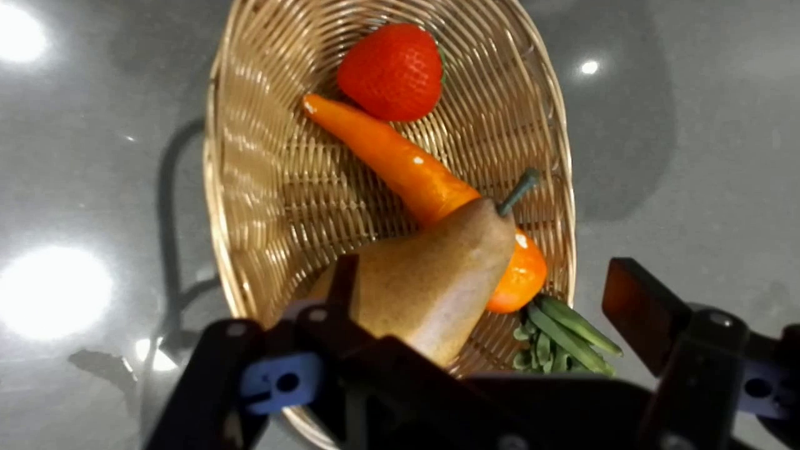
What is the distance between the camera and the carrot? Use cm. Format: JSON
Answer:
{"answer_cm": 21.0}
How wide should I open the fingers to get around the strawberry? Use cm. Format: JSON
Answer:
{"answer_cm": 4.7}
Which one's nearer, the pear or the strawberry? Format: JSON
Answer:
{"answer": "pear"}
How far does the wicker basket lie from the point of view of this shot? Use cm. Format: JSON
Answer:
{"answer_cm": 19.2}
